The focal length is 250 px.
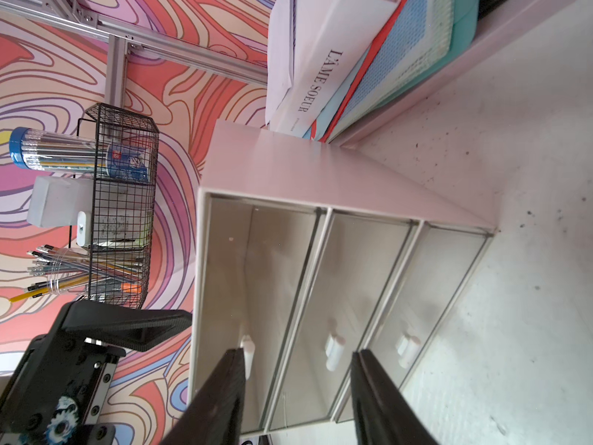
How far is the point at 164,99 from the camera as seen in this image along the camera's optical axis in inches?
23.92

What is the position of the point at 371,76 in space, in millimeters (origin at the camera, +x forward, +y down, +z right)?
(192, -106, 59)

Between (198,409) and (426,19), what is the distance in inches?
7.63

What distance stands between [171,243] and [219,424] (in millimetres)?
634

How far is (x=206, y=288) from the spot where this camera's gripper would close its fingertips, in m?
0.05

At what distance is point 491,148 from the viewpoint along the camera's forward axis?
135 mm

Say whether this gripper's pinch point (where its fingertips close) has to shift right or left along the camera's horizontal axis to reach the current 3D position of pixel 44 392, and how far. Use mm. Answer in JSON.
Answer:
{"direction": "left", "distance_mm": 167}

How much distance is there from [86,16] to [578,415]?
0.84 metres

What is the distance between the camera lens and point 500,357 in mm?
123

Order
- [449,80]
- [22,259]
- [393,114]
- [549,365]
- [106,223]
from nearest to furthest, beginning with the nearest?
1. [549,365]
2. [449,80]
3. [393,114]
4. [106,223]
5. [22,259]

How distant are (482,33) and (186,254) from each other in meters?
0.66

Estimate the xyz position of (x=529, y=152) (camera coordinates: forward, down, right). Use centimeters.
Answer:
(11.8, -3.2, 11.3)

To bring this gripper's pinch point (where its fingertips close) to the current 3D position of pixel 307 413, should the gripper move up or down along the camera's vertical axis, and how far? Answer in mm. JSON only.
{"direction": "down", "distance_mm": 65}

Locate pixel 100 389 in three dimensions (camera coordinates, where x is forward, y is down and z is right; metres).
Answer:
(0.201, 0.124, -0.155)

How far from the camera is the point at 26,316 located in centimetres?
55.0

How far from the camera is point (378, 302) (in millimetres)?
128

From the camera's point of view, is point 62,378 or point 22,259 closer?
point 62,378

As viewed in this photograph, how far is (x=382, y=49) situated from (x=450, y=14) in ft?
0.22

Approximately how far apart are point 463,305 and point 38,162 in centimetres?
63.6

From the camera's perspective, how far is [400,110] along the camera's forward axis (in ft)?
0.65

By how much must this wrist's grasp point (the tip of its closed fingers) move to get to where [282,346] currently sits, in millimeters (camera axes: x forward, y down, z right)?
(31, 8, -10)

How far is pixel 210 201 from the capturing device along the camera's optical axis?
86 millimetres

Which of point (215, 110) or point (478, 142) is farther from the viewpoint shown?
point (215, 110)

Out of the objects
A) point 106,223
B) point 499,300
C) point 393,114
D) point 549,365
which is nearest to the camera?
point 549,365

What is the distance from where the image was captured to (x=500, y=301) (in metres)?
0.12

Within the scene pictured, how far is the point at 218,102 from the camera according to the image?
64.5 centimetres

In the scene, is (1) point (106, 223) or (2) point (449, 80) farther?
(1) point (106, 223)
